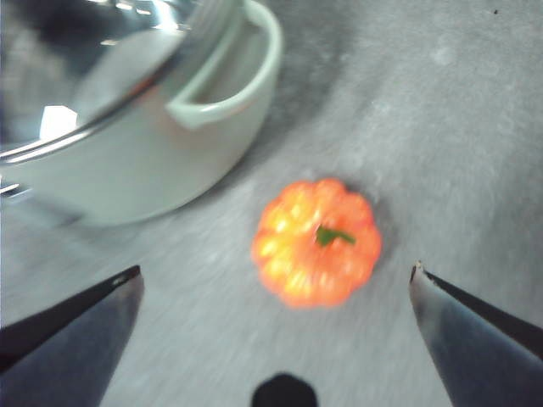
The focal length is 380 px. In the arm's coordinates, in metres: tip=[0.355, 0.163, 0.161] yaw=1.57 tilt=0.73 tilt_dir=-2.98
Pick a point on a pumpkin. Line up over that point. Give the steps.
Pumpkin: at (316, 242)
Spot straight below the gripper: (300, 303)
Error right in the picture ~ 0.010 m
Error up in the picture ~ 0.035 m
Picture right, in the arm's axes = (cos(yaw), sin(yaw)) = (cos(1.57), sin(1.57)) = (0.001, 1.000)
Picture up, in the arm's axes = (-sin(yaw), cos(yaw)) = (-1.000, 0.001)
Move = error right * picture right + error up * picture up = 0.010 * (0.001, 1.000) + 0.035 * (-1.000, 0.001) = (-0.035, 0.010) m
Target = tip + move = (0.355, 0.163) + (-0.035, 0.010) = (0.320, 0.173) m
Distance to move = sqrt((-0.035)**2 + 0.010**2) = 0.036 m
Already lined up (within 0.02 m)? 0.036 >= 0.02, so no
